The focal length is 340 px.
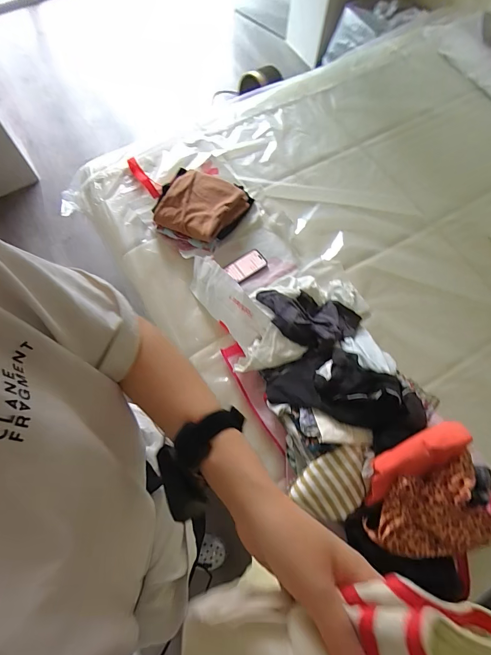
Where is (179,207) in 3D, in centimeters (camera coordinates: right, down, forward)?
(-21.8, -38.8, 111.6)

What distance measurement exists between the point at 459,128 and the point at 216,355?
142.3 centimetres

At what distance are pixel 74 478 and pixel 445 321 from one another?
1.128 m

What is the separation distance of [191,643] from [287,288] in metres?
0.907

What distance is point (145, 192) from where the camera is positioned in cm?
121.3

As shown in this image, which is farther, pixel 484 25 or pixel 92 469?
pixel 484 25

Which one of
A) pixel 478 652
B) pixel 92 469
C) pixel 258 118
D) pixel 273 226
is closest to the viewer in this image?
pixel 478 652

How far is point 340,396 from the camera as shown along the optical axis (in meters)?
0.799

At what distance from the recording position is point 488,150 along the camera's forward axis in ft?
4.712

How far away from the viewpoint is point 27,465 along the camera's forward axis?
213 millimetres

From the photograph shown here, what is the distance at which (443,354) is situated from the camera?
1049mm

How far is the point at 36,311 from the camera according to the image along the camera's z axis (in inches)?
9.49

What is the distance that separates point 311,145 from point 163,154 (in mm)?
578

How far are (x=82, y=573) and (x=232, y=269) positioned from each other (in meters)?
0.963

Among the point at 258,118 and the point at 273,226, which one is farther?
the point at 258,118

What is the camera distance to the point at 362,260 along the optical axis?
3.849 ft

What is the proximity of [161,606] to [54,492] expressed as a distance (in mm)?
274

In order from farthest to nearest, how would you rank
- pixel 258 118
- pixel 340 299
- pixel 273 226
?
1. pixel 258 118
2. pixel 273 226
3. pixel 340 299

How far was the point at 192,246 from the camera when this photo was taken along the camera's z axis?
1.132m

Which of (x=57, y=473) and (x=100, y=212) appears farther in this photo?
(x=100, y=212)

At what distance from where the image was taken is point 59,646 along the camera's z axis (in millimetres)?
220

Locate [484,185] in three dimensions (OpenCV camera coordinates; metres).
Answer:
(0.938, -0.558, 1.380)

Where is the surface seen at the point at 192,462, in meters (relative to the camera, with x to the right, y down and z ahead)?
(-0.048, 0.121, 0.299)
